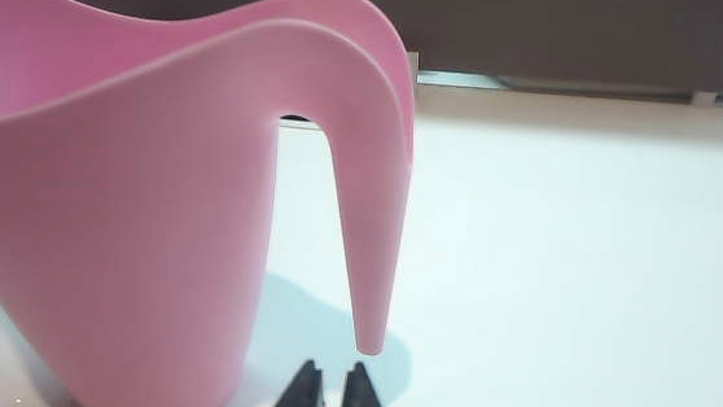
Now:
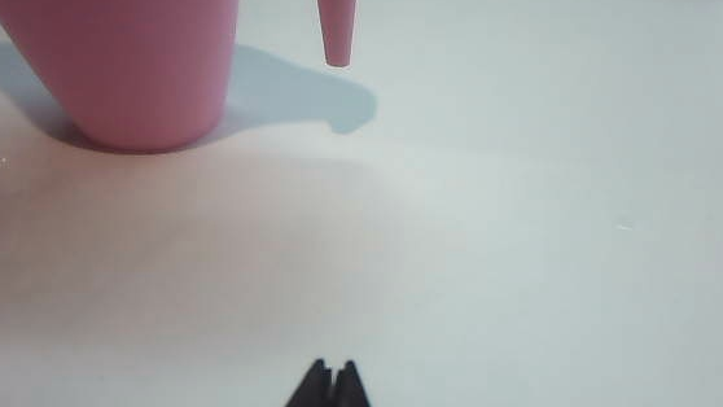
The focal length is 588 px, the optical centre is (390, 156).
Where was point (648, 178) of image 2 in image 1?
out of view
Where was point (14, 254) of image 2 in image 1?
out of view
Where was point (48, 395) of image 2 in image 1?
out of view
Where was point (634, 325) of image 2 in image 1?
out of view
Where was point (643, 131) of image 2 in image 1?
out of view
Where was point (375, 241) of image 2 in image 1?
out of view
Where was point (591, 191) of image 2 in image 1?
out of view
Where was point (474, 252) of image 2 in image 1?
out of view
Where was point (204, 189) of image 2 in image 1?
out of view
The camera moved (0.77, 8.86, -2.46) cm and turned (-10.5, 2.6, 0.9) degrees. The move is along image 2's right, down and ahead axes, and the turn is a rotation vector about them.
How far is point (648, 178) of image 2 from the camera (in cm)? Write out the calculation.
In image 1: out of view, so can't triangulate
Depth by eye: about 32.4 cm
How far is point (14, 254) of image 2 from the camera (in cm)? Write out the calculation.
In image 1: out of view, so can't triangulate
Depth by eye: about 27.2 cm
